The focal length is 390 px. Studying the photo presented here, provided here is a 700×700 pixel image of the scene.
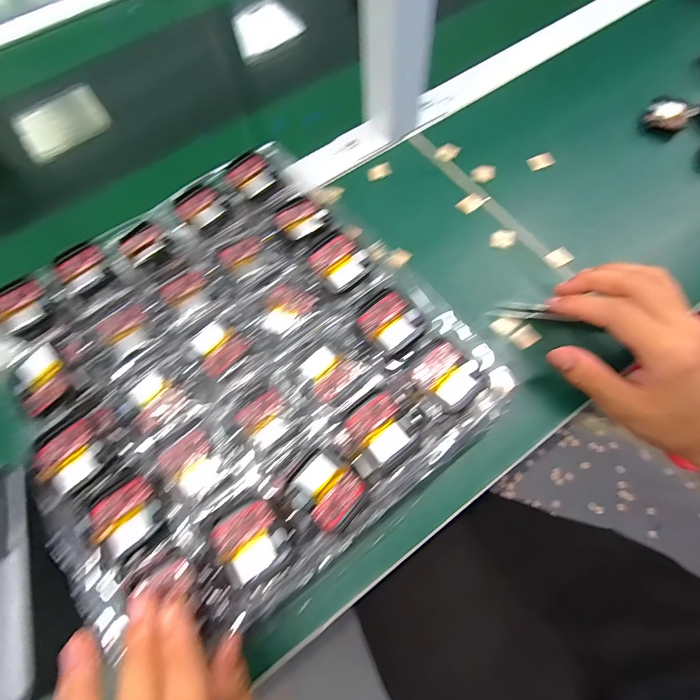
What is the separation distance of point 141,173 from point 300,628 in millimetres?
1042

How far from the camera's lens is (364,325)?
255 mm

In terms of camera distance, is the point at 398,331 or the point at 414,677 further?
the point at 414,677

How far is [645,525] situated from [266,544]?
102.7 cm

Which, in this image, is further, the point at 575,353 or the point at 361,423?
the point at 575,353

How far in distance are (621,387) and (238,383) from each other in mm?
253

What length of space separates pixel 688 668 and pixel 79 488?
17.86 inches

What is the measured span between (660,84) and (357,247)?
0.47 metres

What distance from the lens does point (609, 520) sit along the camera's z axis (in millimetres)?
885

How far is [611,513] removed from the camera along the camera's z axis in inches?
34.98

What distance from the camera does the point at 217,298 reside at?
281 mm

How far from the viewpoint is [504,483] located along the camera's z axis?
3.025 ft

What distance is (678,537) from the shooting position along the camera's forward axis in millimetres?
837

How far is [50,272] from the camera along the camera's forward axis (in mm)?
284

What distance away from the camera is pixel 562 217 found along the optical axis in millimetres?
481

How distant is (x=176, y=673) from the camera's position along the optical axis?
0.18m

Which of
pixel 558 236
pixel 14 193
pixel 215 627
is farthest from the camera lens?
pixel 14 193

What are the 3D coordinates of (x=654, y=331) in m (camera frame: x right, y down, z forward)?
(0.188, -0.012, 0.231)

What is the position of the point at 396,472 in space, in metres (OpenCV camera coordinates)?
(0.028, 0.073, 0.229)

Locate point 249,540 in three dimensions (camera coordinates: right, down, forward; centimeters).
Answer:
(-5.5, 10.5, 21.4)

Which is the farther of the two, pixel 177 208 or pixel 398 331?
pixel 177 208

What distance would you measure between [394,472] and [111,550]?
0.16 m

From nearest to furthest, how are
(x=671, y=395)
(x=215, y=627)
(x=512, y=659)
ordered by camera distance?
(x=215, y=627), (x=671, y=395), (x=512, y=659)
